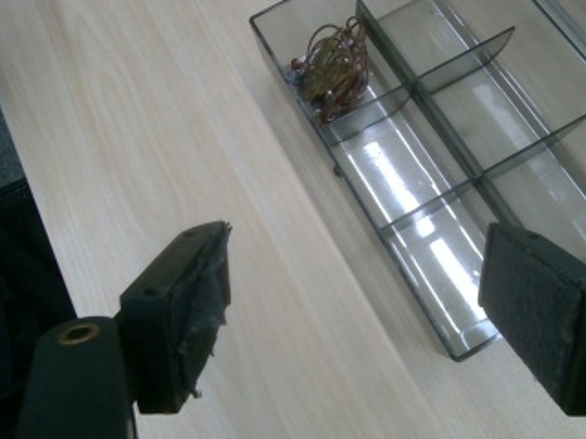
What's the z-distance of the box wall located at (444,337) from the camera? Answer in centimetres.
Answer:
Approximately 18 centimetres.
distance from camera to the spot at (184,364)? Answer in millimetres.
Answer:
Approximately 75 millimetres.
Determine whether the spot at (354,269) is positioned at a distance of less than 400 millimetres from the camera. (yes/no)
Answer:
yes
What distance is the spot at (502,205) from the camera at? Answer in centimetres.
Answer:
20 centimetres or so.
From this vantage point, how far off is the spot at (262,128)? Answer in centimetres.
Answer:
Close to 23 centimetres.
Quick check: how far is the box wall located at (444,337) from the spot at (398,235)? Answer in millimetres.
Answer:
Best guess: 55 millimetres.
